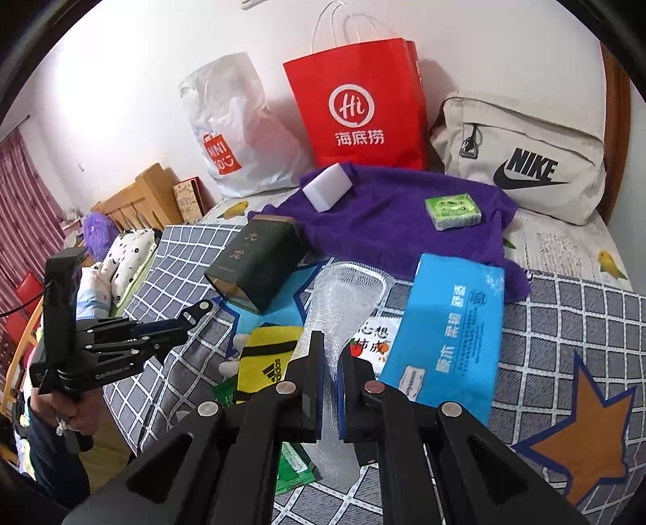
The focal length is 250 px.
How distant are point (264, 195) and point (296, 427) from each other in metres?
0.541

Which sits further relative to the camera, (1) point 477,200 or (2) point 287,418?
(1) point 477,200

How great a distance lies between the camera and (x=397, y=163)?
0.419 metres

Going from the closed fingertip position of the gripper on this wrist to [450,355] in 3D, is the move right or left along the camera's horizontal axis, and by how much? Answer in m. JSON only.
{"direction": "right", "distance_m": 0.086}

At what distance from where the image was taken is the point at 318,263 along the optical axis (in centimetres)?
33.5

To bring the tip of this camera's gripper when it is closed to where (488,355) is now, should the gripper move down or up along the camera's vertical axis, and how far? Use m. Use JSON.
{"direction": "down", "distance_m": 0.022}

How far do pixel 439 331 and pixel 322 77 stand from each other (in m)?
0.436

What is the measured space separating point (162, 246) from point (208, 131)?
0.958ft

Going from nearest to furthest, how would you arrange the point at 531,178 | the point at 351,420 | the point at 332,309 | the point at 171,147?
1. the point at 351,420
2. the point at 332,309
3. the point at 531,178
4. the point at 171,147

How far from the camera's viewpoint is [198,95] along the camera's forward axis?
0.338 meters

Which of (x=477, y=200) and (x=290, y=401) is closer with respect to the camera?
(x=290, y=401)

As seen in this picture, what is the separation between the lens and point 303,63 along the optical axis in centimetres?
32.6

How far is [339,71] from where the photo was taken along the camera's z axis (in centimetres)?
32.0

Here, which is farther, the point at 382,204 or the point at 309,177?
the point at 309,177

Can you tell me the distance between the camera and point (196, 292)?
358mm

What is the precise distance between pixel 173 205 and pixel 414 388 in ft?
3.519

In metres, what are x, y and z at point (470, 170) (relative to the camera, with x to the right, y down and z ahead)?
(0.234, -0.172, 0.335)

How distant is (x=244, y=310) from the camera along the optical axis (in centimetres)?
31.6

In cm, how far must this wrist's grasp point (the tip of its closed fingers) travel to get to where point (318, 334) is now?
1.7

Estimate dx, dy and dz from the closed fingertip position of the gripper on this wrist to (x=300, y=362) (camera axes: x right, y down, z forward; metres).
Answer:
(-0.012, -0.001, -0.034)

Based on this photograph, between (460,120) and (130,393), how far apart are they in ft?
2.253

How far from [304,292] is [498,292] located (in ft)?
0.720

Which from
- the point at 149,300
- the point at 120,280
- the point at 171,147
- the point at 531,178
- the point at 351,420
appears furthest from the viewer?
the point at 120,280

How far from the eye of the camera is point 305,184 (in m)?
0.442

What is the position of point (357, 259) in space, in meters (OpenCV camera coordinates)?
(0.037, -0.019, 0.306)

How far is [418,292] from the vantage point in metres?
0.203

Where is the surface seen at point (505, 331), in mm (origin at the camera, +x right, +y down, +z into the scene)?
(182, 58, 203)
